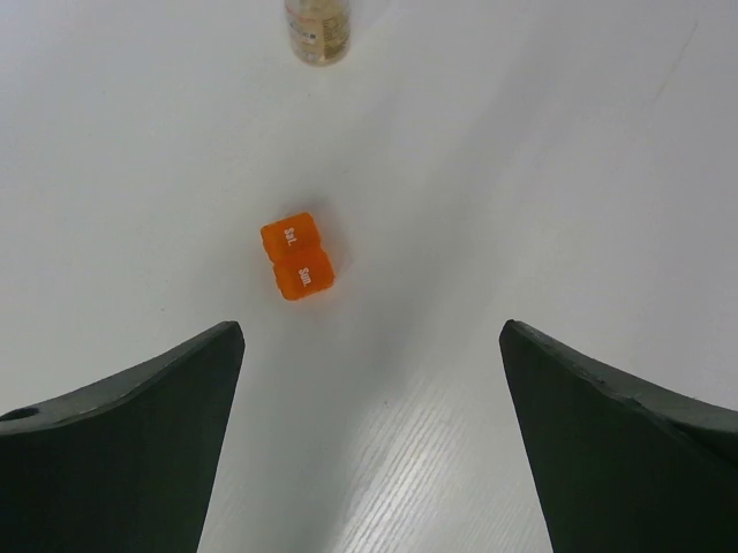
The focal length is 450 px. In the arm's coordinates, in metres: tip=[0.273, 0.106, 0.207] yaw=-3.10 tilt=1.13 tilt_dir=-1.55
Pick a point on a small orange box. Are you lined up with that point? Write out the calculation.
Small orange box: at (303, 273)
Spot straight below the gripper: (361, 363)
Error right in the picture ≈ -0.042 m
Error up in the picture ≈ 0.062 m
Picture right, in the arm's axes = (cos(yaw), sin(yaw)) = (cos(-3.10), sin(-3.10)) = (-0.999, -0.042)
Picture up, in the arm's axes = (-sin(yaw), cos(yaw)) = (0.042, -0.999)
Move = error right × picture right + error up × picture up = -0.042 × (-0.999, -0.042) + 0.062 × (0.042, -0.999) = (0.045, -0.060) m
Target = tip + move = (0.273, 0.106) + (0.045, -0.060) = (0.318, 0.046) m
Length of the move = √(0.045² + (-0.060)²) = 0.075 m
Lined up (within 0.02 m)? 0.075 ≥ 0.02, so no
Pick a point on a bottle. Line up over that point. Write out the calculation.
Bottle: at (318, 22)
Spot straight below the gripper: (361, 363)
Error right in the picture ≈ -0.035 m
Error up in the picture ≈ 0.250 m
Picture right, in the arm's axes = (cos(yaw), sin(yaw)) = (cos(-3.10), sin(-3.10)) = (-0.999, -0.042)
Picture up, in the arm's axes = (-sin(yaw), cos(yaw)) = (0.042, -0.999)
Move = error right × picture right + error up × picture up = -0.035 × (-0.999, -0.042) + 0.250 × (0.042, -0.999) = (0.045, -0.248) m
Target = tip + move = (0.273, 0.106) + (0.045, -0.248) = (0.318, -0.142) m
Length of the move = √(0.045² + (-0.248)²) = 0.252 m
Lined up before moving (within 0.02 m)? 0.252 ≥ 0.02, so no
